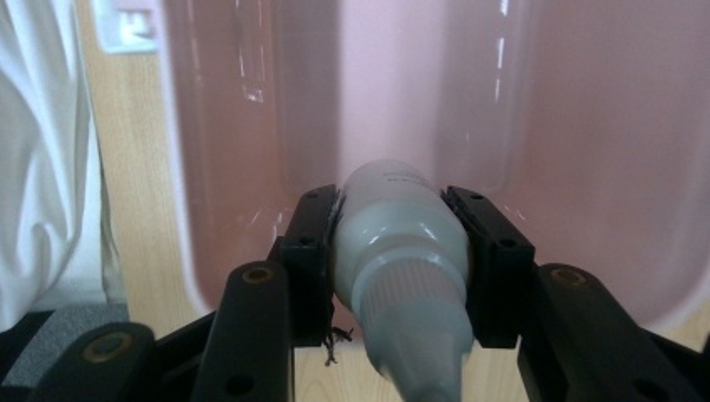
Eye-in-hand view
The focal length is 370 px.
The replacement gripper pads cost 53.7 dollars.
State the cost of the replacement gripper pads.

53.7 dollars

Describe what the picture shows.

A black gripper holds a small whitish bottle with a ridged, tapered cap over a pink plastic bin on a light wooden surface.

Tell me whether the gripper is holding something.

Yes, the gripper is holding something between its jaws.

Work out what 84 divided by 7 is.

It is 12.

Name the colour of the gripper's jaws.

The gripper's jaws are black.

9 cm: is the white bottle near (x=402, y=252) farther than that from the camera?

No

